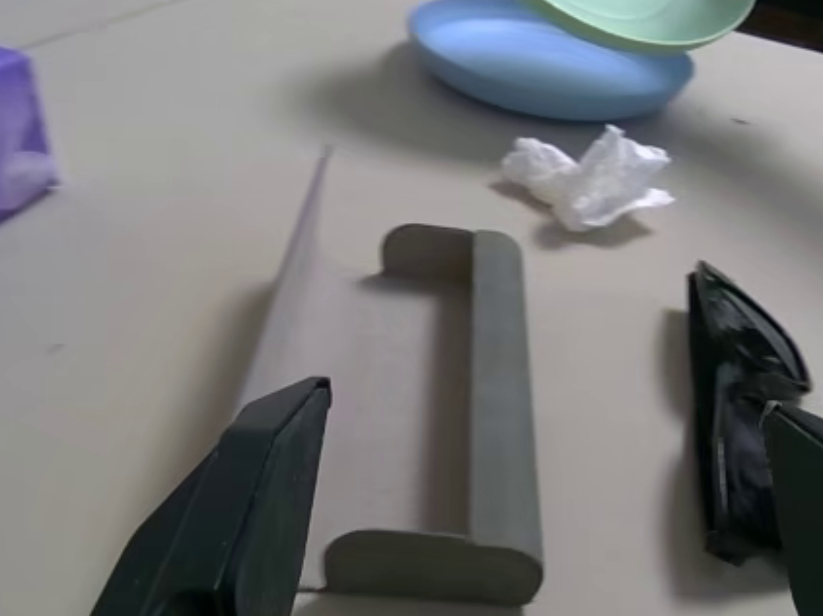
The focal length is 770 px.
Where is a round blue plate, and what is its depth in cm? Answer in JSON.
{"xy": [541, 61], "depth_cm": 52.7}
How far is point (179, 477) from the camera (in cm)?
22.9
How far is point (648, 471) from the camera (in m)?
0.260
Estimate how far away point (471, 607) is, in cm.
21.1
